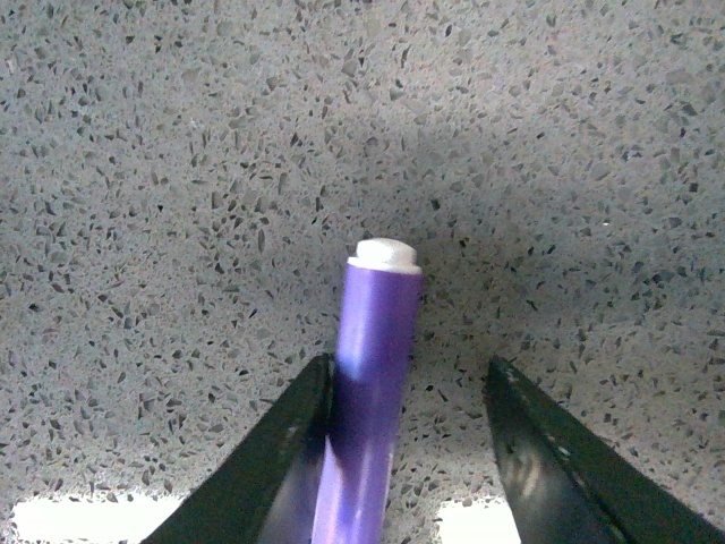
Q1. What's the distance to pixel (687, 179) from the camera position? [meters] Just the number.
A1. 0.098

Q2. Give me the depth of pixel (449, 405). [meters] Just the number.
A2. 0.103

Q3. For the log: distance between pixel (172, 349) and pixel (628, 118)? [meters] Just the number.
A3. 0.115

